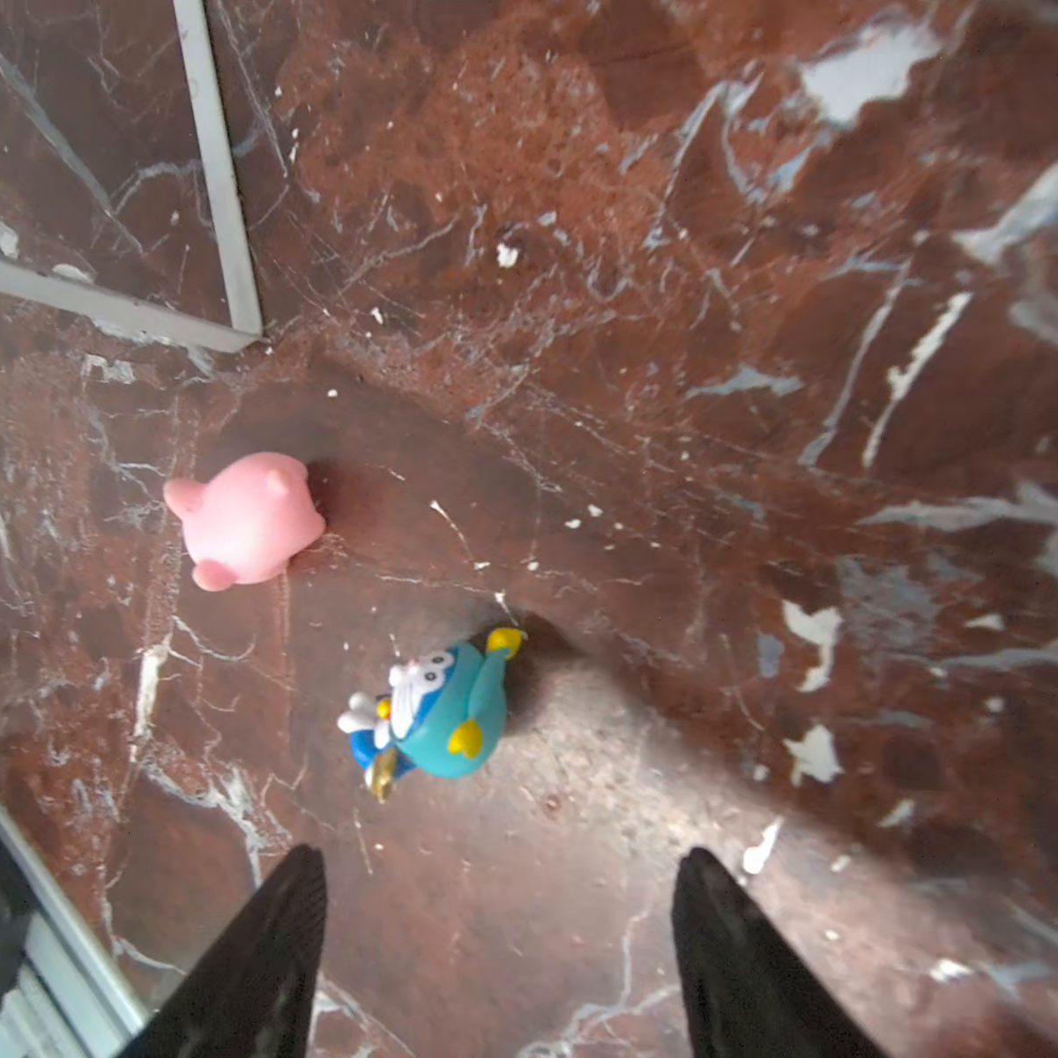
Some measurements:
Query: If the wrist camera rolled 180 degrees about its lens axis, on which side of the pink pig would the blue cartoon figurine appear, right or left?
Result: Left.
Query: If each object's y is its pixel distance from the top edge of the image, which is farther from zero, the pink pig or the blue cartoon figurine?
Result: The blue cartoon figurine.
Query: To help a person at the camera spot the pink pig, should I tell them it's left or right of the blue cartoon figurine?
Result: Left.
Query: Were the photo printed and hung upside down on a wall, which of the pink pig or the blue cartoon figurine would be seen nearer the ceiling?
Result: The blue cartoon figurine.
